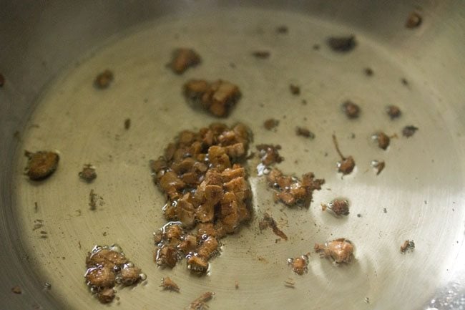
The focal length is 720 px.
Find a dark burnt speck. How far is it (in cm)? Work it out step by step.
Pixel: (342, 44)
Edges: (328, 44), (356, 43)
Span in the image = √((356 − 328)² + (44 − 43)²) = 28 px
Physical span ≈ 1.0 cm
Distance from the camera = focal length × physical span / span in the image = 720 × 1.0 / 28 = 25.7 cm
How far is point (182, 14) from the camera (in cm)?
25.7
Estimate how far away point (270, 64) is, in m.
0.244
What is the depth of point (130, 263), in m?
0.205
